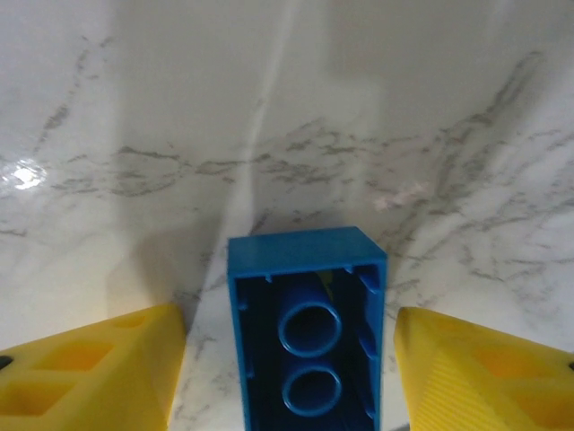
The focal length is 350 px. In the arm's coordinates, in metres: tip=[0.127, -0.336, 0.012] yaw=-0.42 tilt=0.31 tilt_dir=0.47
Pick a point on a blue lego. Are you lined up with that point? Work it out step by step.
Blue lego: at (305, 332)
Spot straight below the gripper: (289, 323)
Offset right in the image ≈ 0.000 m
Offset up in the image ≈ 0.007 m, ignoring height (the point only appears below the landing spot because of the viewpoint)
Image right, in the arm's axes = (cos(yaw), sin(yaw)) = (cos(-0.42), sin(-0.42)) = (0.913, -0.408)
Image up, in the arm's axes = (-sin(yaw), cos(yaw)) = (0.408, 0.913)
Move = offset right · image right + offset up · image up = 0.000 · (0.913, -0.408) + 0.007 · (0.408, 0.913) = (0.003, 0.006) m
Goal = tip + move = (0.127, -0.336) + (0.003, 0.006) = (0.130, -0.330) m
Length of the move = √(0.003² + 0.006²) = 0.007 m
Lined up (within 0.02 m)? 0.007 < 0.02, so yes
